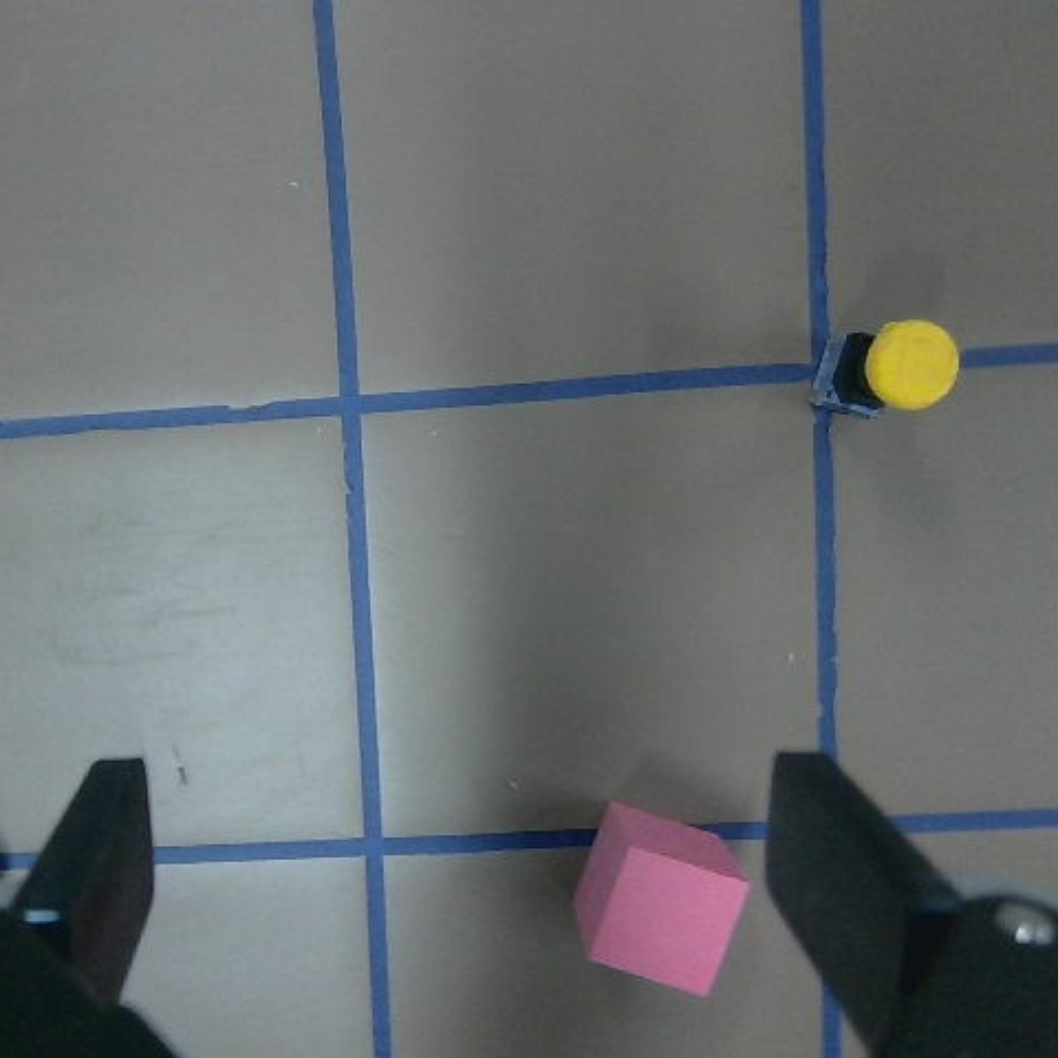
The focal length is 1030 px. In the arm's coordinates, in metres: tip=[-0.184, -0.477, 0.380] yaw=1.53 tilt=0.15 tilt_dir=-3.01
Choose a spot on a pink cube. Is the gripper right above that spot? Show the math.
Pink cube: at (662, 891)
Spot straight below the gripper: (442, 554)
Offset right in the picture ≈ 0.100 m
Offset up in the picture ≈ -0.153 m
Picture right, in the arm's axes = (cos(yaw), sin(yaw)) = (cos(1.53), sin(1.53)) = (0.041, 0.999)
Picture up, in the arm's axes = (-sin(yaw), cos(yaw)) = (-0.999, 0.041)
Move = offset right × picture right + offset up × picture up = 0.100 × (0.041, 0.999) + (-0.153) × (-0.999, 0.041) = (0.157, 0.094) m
Target = tip + move = (-0.184, -0.477) + (0.157, 0.094) = (-0.027, -0.383) m
Length of the move = √(0.157² + 0.094²) = 0.183 m
Lined up (within 0.02 m)? 0.183 ≥ 0.02, so no
